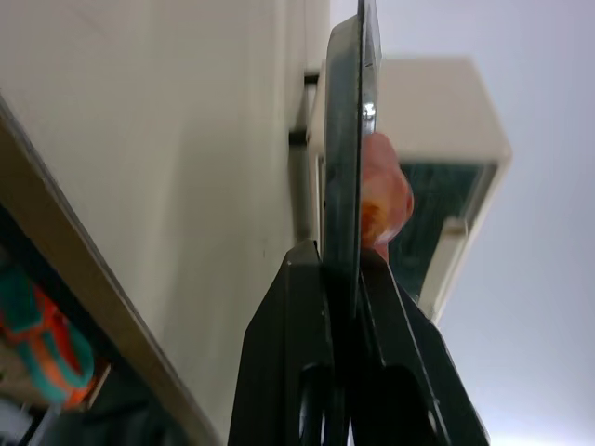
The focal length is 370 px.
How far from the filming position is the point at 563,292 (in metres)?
0.77

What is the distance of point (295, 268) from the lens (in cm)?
7.3

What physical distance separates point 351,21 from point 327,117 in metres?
0.02

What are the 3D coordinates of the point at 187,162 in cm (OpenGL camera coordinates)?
(-3.8, 2.2, -12.7)

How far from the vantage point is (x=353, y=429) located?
63 mm

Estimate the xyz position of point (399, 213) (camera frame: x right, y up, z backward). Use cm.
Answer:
(2.6, 0.3, -9.5)

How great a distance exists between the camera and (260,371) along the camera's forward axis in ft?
0.19

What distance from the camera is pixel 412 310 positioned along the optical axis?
64 mm

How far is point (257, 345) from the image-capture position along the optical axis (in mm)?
62

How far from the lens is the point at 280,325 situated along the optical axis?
63 millimetres

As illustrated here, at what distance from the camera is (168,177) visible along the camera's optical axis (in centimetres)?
11.8

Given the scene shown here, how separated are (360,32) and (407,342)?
0.06 meters

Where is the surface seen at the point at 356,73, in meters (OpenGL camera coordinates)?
(0.010, 0.027, -0.065)

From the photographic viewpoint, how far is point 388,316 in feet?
0.20
